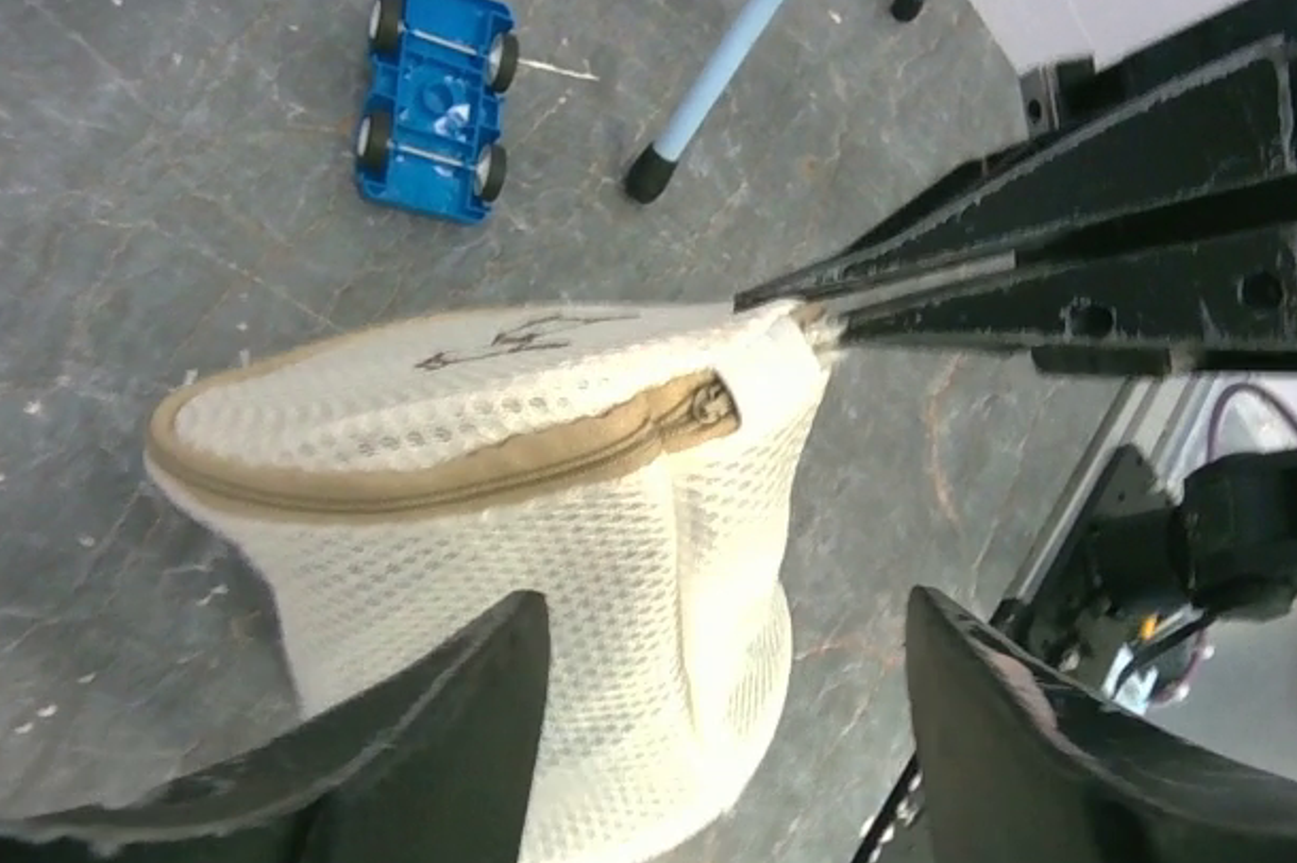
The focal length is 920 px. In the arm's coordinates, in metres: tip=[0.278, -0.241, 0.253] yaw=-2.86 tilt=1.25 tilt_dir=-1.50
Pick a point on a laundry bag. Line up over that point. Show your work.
Laundry bag: pixel (453, 460)
Going straight down, the gripper lands at: (597, 643)
Gap right in the image ~ -0.038 m
Gap up in the image ~ 0.028 m
Image right, in the arm's axes = (cos(yaw), sin(yaw)) = (cos(-2.86), sin(-2.86)) = (-0.961, -0.278)
Image up, in the arm's axes = (-sin(yaw), cos(yaw)) = (0.278, -0.961)
Move = gap right * image right + gap up * image up = -0.038 * (-0.961, -0.278) + 0.028 * (0.278, -0.961) = (0.044, -0.016) m
Target = tip + move = (0.278, -0.241) + (0.044, -0.016) = (0.322, -0.257) m
Distance to move = sqrt(0.044**2 + (-0.016)**2) = 0.047 m
Lined up already (within 0.02 m)? 0.047 >= 0.02, so no
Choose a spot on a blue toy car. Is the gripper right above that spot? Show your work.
Blue toy car: pixel (441, 28)
Going straight down, the gripper lands at: (597, 643)
Gap right in the image ~ -0.017 m
Gap up in the image ~ 0.275 m
Image right, in the arm's axes = (cos(yaw), sin(yaw)) = (cos(-2.86), sin(-2.86)) = (-0.961, -0.278)
Image up, in the arm's axes = (-sin(yaw), cos(yaw)) = (0.278, -0.961)
Move = gap right * image right + gap up * image up = -0.017 * (-0.961, -0.278) + 0.275 * (0.278, -0.961) = (0.093, -0.260) m
Target = tip + move = (0.278, -0.241) + (0.093, -0.260) = (0.371, -0.501) m
Distance to move = sqrt(0.093**2 + (-0.260)**2) = 0.276 m
Lined up (within 0.02 m)? 0.276 >= 0.02, so no
